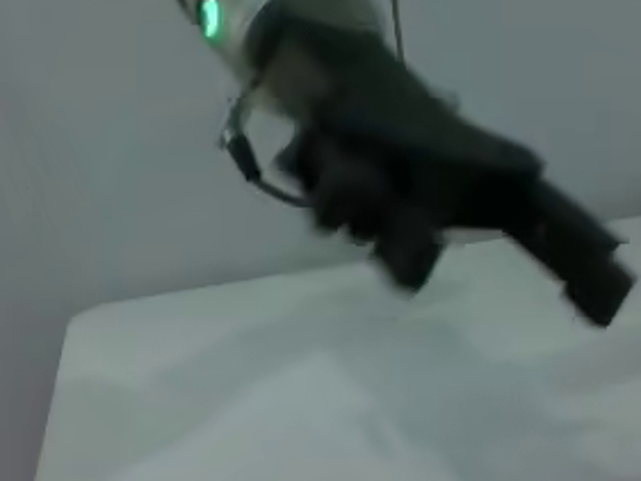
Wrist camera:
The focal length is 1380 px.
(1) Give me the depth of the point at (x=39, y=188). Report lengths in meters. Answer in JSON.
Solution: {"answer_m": 0.774}
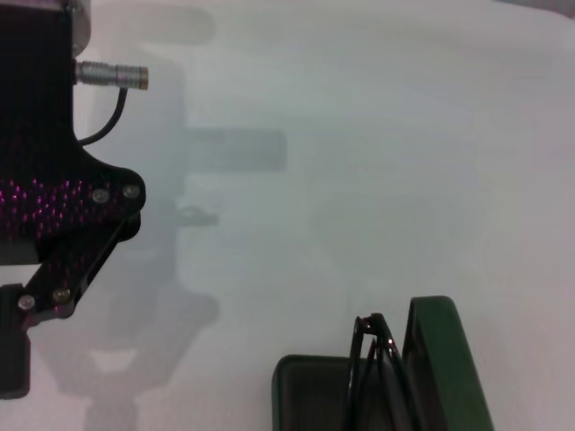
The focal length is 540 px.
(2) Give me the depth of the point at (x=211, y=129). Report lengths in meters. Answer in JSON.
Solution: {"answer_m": 0.403}
